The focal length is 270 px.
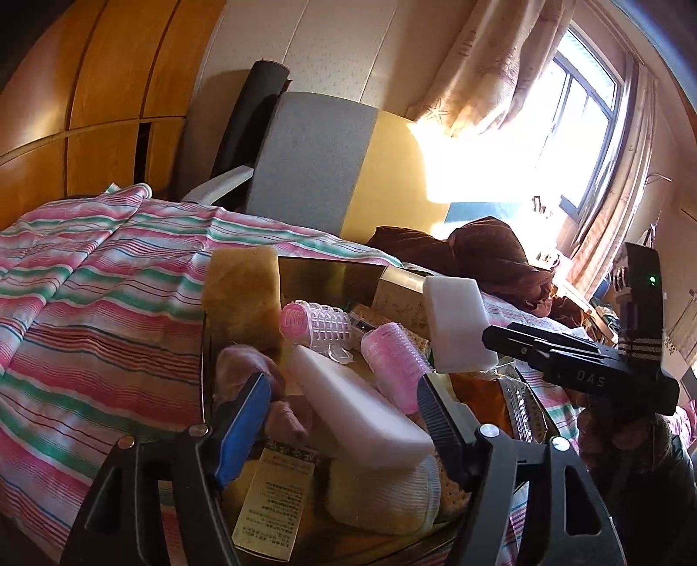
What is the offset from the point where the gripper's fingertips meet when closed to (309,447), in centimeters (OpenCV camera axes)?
(-1.9, 4.6, 0.4)

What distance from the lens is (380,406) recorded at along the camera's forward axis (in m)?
0.146

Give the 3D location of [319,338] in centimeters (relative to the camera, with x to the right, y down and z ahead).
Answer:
(-1.7, 2.5, 19.3)

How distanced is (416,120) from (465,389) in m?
1.166

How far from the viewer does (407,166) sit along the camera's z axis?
2.913ft

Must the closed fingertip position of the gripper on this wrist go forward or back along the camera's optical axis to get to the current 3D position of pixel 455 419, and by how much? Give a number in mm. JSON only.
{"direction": "back", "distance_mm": 50}

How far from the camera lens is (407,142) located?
853 millimetres

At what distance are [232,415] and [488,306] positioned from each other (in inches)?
20.17

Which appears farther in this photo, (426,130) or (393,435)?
(426,130)

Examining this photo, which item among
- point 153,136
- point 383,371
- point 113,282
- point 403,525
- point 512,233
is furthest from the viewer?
point 153,136

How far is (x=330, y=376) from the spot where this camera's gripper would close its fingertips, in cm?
2.1

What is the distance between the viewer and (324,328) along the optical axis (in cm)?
19.9

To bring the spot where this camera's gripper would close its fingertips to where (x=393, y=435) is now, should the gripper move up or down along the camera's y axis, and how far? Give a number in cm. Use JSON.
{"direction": "down", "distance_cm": 2.8}

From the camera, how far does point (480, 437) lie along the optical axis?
0.069m

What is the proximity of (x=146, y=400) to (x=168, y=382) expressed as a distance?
26mm

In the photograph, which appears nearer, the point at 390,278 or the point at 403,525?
the point at 403,525

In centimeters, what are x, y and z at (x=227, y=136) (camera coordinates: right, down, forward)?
(-46.3, -67.4, 84.6)

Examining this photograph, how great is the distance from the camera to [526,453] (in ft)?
0.201

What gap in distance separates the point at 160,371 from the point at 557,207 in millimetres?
1970

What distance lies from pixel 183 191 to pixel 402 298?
133.0cm

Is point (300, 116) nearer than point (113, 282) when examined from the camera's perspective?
No

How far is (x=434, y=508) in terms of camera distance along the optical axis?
0.386ft

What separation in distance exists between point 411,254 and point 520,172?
99.8cm

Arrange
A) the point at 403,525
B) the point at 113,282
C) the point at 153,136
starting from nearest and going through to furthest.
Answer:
the point at 403,525 → the point at 113,282 → the point at 153,136

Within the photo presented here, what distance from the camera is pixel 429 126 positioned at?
0.945 meters

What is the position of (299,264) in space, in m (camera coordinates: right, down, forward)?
(-0.045, -0.042, 0.278)

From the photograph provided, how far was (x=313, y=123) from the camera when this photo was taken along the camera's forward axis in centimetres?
81.1
